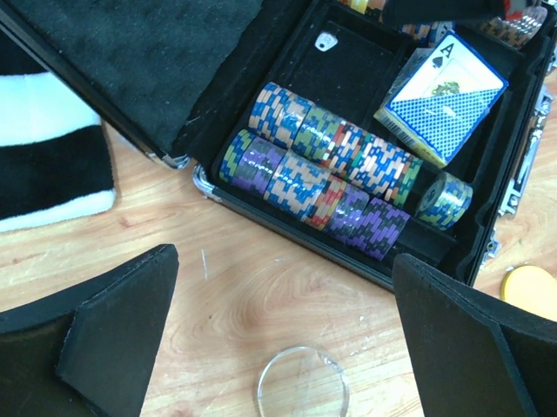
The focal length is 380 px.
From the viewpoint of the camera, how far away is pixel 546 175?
0.33 meters

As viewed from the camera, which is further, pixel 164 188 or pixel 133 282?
pixel 164 188

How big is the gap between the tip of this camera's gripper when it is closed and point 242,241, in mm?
138

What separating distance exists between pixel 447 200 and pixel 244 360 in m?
0.18

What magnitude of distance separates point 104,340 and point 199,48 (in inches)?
8.41

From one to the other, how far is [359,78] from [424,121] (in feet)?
0.24

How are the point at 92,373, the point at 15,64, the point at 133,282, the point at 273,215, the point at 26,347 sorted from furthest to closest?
the point at 15,64, the point at 273,215, the point at 133,282, the point at 92,373, the point at 26,347

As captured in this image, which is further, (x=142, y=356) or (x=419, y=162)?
(x=419, y=162)

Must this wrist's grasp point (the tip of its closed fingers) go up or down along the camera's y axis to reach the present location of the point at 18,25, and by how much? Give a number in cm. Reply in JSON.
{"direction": "up", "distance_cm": 9.6}

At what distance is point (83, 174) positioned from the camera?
269mm

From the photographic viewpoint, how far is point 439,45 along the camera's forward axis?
288mm

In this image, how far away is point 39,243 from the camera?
0.879 feet

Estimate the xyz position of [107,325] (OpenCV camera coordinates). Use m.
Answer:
(-0.043, 0.029, 0.094)

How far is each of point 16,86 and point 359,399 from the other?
1.118 feet

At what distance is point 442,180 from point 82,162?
261 mm

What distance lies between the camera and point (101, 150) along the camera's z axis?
27.7cm

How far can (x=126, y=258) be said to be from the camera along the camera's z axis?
0.27 m

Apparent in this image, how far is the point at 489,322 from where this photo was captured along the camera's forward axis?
0.258ft

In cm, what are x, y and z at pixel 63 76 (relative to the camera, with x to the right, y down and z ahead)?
(-10.3, -6.4, 18.1)

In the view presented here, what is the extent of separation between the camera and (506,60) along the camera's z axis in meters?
0.33

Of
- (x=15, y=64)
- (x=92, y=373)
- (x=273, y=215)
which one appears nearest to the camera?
(x=92, y=373)

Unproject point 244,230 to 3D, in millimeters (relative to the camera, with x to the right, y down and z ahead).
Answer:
(-26, 17, 286)

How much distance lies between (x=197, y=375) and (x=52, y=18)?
22.4 cm

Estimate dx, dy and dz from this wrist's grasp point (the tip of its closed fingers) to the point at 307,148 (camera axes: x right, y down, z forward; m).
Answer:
(0.018, -0.063, 0.117)

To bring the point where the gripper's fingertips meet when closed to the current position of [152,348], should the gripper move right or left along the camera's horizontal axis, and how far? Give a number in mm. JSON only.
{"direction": "left", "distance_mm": 45}

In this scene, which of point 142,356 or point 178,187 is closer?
point 142,356

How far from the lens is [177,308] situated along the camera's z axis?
26.7 centimetres
